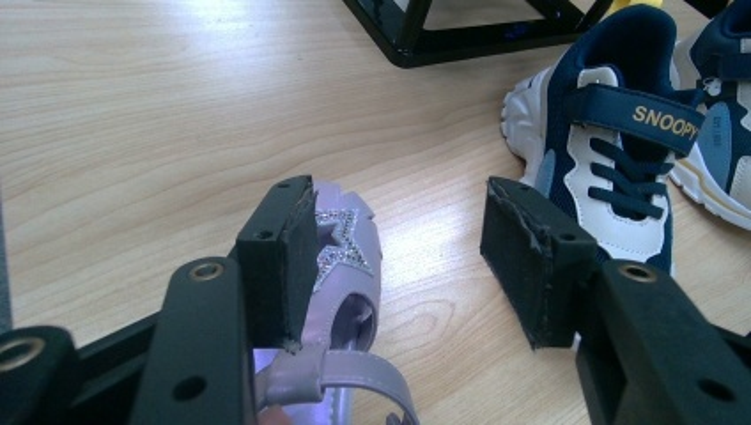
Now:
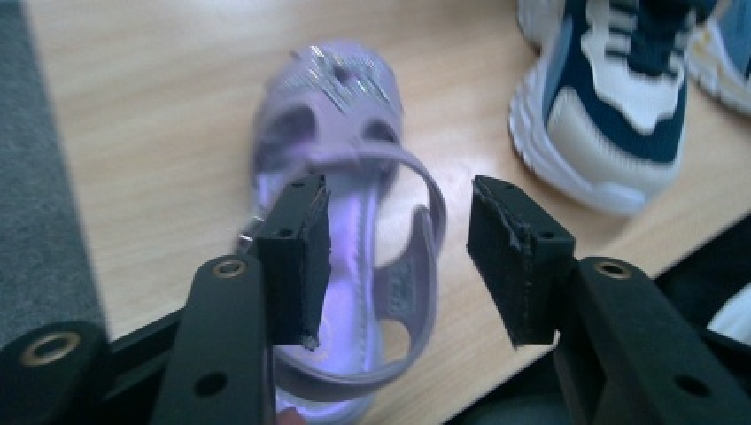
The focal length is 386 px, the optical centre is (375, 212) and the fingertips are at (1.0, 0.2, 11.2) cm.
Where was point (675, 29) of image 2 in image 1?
[656, 172]
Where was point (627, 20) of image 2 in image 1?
[609, 161]
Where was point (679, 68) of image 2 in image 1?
[663, 206]
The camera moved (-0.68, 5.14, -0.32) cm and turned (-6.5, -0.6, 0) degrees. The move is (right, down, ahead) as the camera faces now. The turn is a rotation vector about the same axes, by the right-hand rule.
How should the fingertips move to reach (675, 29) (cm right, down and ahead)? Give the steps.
Same point in image 1: (656, 172)
Lens distortion: small
With the camera's turn undone = (656, 172) rotated by (6.5, 0.6, 0) degrees = (668, 127)
Disparity in y = 127 - 29 = 98 px
Pixels from centre = 127 - 212 = -85 px
Depth = (focal length * move down - pixels from centre * move ahead) / disparity = (386 * 5.14 - (-85) * (-0.32)) / 98 = (1984.04 - 27.2) / 98 = 1956.84 / 98 = 20.0 cm
Right of the camera ≈ 15.8 cm
Down from the camera ≈ -9.6 cm
Offset = (right, down, depth) - fingertips = (15.8, -9.6, 20.0) - (1.0, 0.2, 11.2) = (14.8, -9.8, 8.8) cm
Between the fingers? no
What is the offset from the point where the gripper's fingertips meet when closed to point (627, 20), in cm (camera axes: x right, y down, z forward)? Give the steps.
Same point in image 1: (609, 161)
Lens distortion: small
With the camera's turn undone = (609, 161) rotated by (6.5, 0.6, 0) degrees = (620, 115)
Disparity in y = 115 - 20 = 95 px
Pixels from centre = 115 - 212 = -97 px
Depth = (focal length * move down - pixels from centre * move ahead) / disparity = (386 * 5.14 - (-97) * (-0.32)) / 95 = (1984.04 - 31.04) / 95 = 1953 / 95 = 20.6 cm
Right of the camera ≈ 13.7 cm
Down from the camera ≈ -10.5 cm
Offset = (right, down, depth) - fingertips = (13.7, -10.5, 20.6) - (1.0, 0.2, 11.2) = (12.7, -10.7, 9.4) cm
Between the fingers? no
